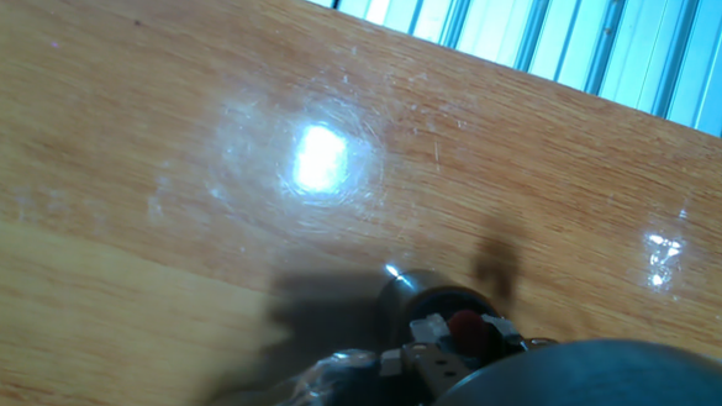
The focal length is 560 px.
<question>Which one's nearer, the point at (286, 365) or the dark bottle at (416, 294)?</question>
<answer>the dark bottle at (416, 294)</answer>
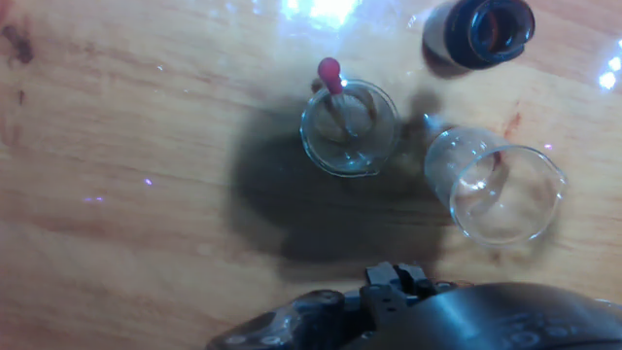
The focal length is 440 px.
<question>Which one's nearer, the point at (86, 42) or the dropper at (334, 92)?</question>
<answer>the dropper at (334, 92)</answer>
